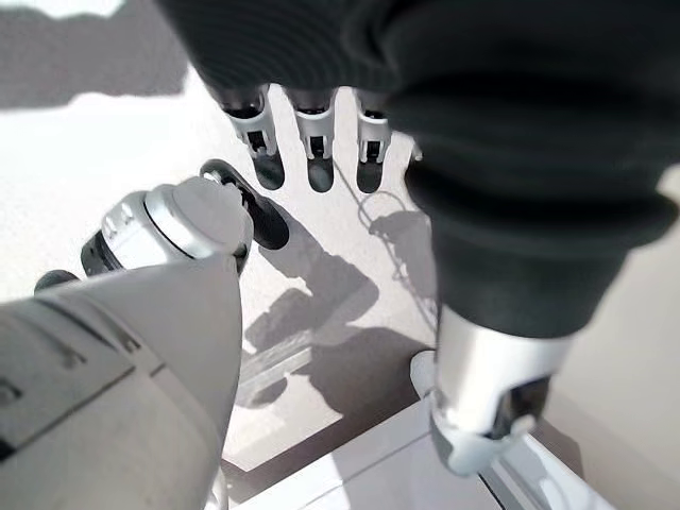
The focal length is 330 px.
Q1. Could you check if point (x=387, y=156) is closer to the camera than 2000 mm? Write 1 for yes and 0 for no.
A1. 1

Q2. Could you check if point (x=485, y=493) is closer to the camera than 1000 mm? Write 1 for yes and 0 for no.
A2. 1

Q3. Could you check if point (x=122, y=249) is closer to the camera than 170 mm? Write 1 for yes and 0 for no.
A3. 0

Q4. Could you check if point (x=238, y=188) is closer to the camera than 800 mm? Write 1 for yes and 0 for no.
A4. 1

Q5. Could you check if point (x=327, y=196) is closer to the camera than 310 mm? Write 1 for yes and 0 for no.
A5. 0

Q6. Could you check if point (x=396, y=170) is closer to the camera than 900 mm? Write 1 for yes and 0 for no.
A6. 1

